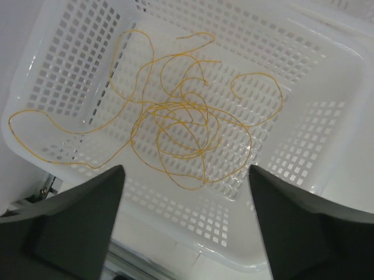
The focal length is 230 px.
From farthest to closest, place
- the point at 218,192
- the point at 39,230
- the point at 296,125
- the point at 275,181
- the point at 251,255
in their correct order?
the point at 218,192 → the point at 296,125 → the point at 251,255 → the point at 275,181 → the point at 39,230

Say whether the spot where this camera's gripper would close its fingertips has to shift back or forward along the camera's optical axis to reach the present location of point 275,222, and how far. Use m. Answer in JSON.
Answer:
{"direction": "back", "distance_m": 0.045}

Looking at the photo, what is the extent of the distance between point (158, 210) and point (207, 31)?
0.242 meters

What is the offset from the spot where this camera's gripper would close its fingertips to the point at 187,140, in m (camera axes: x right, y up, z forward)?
(-0.001, 0.022, 0.192)

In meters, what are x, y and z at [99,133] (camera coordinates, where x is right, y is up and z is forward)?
(-0.137, 0.015, 0.354)

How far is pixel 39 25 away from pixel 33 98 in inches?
3.18

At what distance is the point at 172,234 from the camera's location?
9.79 inches

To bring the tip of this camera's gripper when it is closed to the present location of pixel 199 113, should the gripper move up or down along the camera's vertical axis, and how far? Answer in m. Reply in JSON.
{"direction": "up", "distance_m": 0.061}

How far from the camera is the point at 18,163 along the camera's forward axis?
34.8 centimetres

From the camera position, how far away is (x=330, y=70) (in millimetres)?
250

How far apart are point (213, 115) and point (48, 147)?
0.221 meters

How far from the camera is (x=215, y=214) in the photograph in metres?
0.311

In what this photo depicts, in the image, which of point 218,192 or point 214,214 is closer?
point 214,214

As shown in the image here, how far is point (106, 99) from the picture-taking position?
1.151 ft

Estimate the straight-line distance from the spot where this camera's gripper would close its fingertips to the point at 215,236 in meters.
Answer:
0.149

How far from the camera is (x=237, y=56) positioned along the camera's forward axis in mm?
324

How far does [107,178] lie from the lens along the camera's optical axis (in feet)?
0.390

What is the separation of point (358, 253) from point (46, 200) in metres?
0.101

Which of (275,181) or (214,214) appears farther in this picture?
(214,214)

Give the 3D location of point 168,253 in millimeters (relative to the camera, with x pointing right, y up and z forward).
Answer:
(-30, -175, 363)

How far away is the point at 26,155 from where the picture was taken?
26.2 centimetres

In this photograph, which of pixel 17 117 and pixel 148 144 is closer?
pixel 17 117

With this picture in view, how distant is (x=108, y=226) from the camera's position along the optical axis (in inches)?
4.72

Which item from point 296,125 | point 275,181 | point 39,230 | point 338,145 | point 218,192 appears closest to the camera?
point 39,230

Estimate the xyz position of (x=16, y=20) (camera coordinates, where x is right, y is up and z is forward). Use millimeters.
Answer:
(-184, 132, 244)

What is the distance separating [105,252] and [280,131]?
278 mm

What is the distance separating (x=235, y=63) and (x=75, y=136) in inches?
10.08
